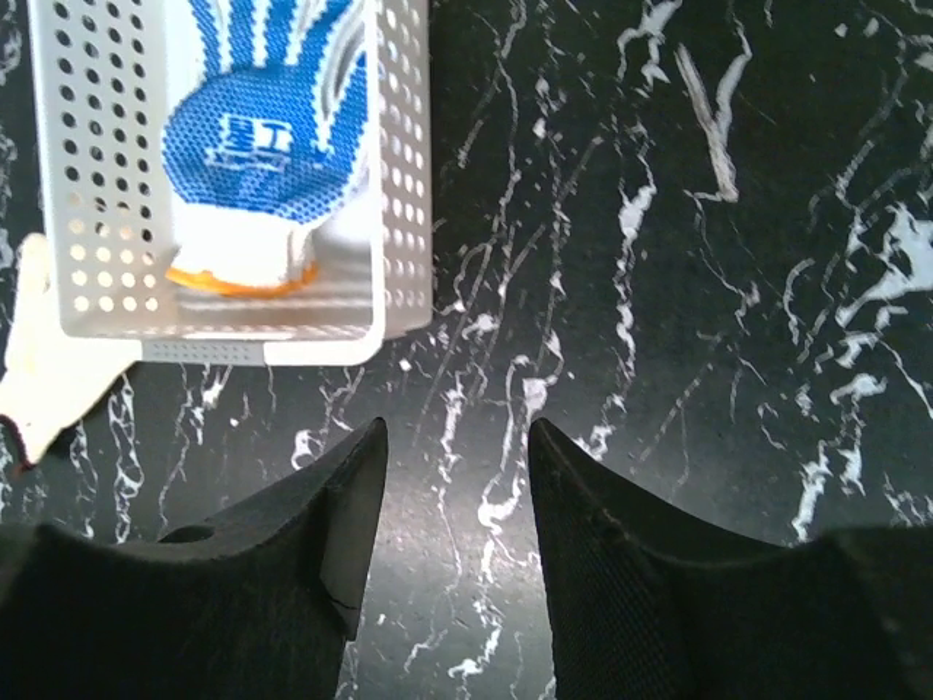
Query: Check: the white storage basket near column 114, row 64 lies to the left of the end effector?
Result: yes
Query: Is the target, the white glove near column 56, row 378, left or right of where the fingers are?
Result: Left, as far as I can tell.
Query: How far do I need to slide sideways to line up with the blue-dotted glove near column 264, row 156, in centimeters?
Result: Looks like 11.4 centimeters to the left.
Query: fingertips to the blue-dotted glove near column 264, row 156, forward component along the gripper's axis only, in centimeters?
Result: 21.6 centimeters or so.
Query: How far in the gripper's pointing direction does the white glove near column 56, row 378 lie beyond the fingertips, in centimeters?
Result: 18.2 centimeters along the approach axis.
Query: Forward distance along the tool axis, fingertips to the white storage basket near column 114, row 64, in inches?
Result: Still 11.0 inches.
